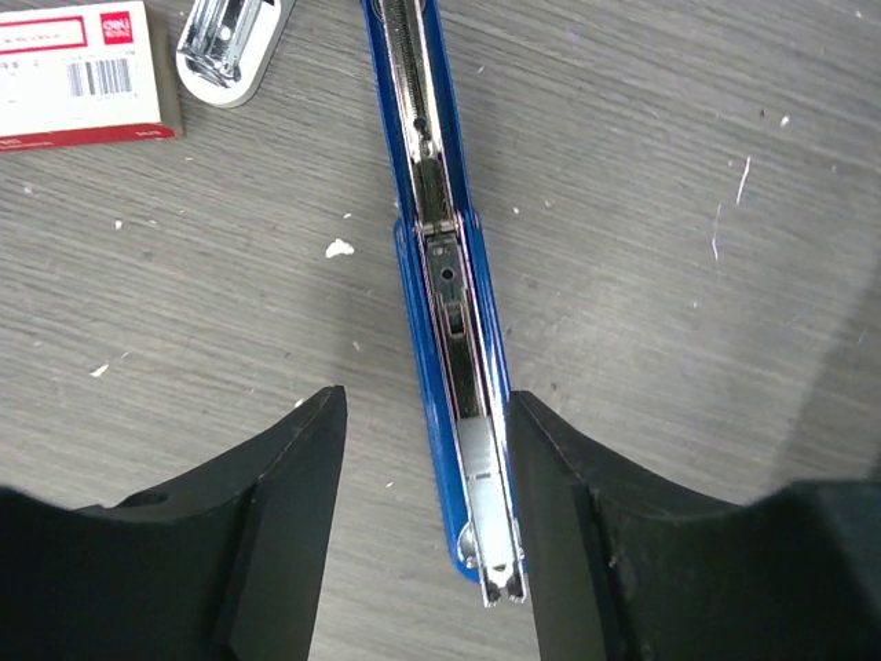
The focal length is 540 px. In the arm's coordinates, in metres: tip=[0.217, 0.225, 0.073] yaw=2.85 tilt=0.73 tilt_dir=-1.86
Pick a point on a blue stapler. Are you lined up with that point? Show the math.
Blue stapler: pixel (438, 237)
Spot straight below the gripper: (427, 367)
Offset right in the image ~ 0.004 m
Offset up in the image ~ 0.045 m
Image right, in the arm's axes = (cos(yaw), sin(yaw)) = (cos(2.85), sin(2.85)) = (-0.958, 0.287)
Image up, in the arm's axes = (-sin(yaw), cos(yaw)) = (-0.287, -0.958)
Move = offset right * image right + offset up * image up = 0.004 * (-0.958, 0.287) + 0.045 * (-0.287, -0.958) = (-0.017, -0.042) m
Target = tip + move = (0.217, 0.225) + (-0.017, -0.042) = (0.200, 0.183) m
Distance to move = sqrt((-0.017)**2 + (-0.042)**2) = 0.045 m
Lined up (within 0.02 m)? 0.045 >= 0.02, so no
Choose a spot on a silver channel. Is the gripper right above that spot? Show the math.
Silver channel: pixel (490, 550)
Spot straight below the gripper: (427, 367)
Offset right in the image ~ 0.022 m
Offset up in the image ~ -0.064 m
Image right, in the arm's axes = (cos(yaw), sin(yaw)) = (cos(2.85), sin(2.85)) = (-0.958, 0.287)
Image up, in the arm's axes = (-sin(yaw), cos(yaw)) = (-0.287, -0.958)
Move = offset right * image right + offset up * image up = 0.022 * (-0.958, 0.287) + (-0.064) * (-0.287, -0.958) = (-0.003, 0.068) m
Target = tip + move = (0.217, 0.225) + (-0.003, 0.068) = (0.214, 0.293) m
Distance to move = sqrt((-0.003)**2 + 0.068**2) = 0.068 m
Lined up (within 0.02 m)? 0.068 >= 0.02, so no
